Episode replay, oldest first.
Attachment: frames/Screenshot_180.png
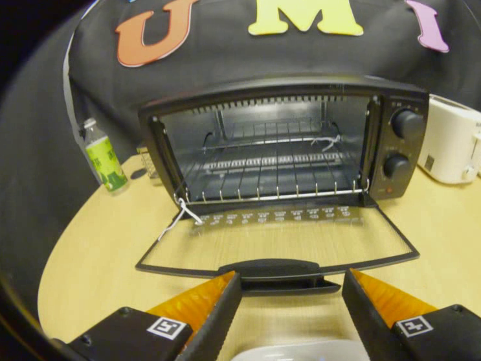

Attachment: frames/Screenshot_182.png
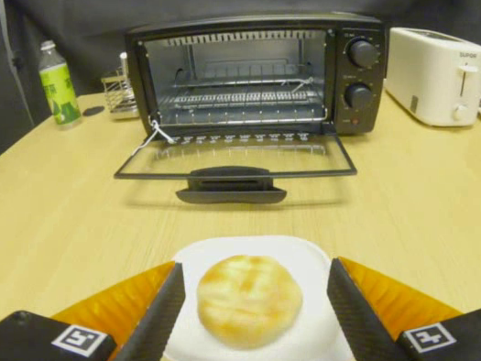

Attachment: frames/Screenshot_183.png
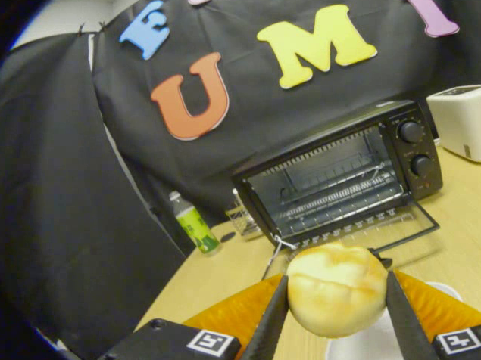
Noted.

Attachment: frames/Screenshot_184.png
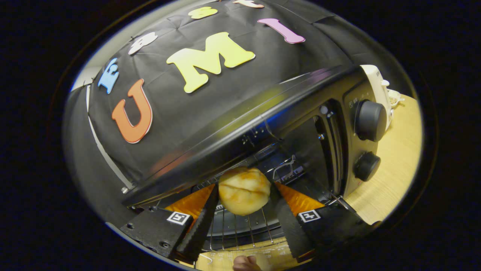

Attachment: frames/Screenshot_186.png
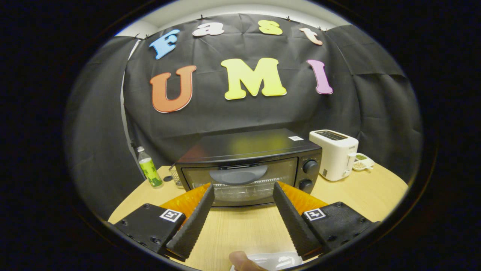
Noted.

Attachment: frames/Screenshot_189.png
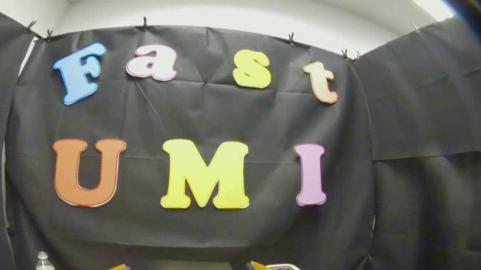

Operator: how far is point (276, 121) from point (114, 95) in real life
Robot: About 738 mm.
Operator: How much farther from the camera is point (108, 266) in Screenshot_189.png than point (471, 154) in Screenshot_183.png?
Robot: 287 mm.
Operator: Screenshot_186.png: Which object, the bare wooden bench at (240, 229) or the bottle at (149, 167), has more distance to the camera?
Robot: The bottle.
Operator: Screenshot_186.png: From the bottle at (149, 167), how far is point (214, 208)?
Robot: About 301 mm.
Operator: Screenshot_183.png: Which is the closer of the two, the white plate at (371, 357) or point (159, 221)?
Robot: The white plate at (371, 357).
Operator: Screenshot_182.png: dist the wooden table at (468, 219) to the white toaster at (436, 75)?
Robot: About 266 mm.
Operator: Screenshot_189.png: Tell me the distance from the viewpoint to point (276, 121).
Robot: About 1078 mm.
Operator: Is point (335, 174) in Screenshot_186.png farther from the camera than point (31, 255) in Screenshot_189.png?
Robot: No.
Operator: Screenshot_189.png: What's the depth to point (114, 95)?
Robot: About 897 mm.
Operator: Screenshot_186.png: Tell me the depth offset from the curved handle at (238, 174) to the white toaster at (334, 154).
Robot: About 90 mm.
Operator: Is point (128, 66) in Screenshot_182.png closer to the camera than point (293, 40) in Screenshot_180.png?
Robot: Yes.
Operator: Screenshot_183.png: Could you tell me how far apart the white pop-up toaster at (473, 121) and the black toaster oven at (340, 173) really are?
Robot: About 340 mm.
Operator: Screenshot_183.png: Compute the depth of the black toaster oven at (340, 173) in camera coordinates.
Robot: About 563 mm.
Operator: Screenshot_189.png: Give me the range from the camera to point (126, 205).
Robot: About 736 mm.
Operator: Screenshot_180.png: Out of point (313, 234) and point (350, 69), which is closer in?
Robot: Point (313, 234).
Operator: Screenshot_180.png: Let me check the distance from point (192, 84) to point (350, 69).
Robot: About 450 mm.
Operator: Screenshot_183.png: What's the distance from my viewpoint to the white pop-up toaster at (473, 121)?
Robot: About 288 mm.
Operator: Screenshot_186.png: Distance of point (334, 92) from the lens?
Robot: About 626 mm.
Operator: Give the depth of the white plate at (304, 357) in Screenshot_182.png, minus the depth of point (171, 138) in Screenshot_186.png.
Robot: -439 mm.
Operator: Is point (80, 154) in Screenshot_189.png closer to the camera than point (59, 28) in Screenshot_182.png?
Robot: No.
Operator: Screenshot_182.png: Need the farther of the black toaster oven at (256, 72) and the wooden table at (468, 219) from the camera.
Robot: The black toaster oven.
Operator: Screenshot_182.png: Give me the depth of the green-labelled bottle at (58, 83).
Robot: About 473 mm.
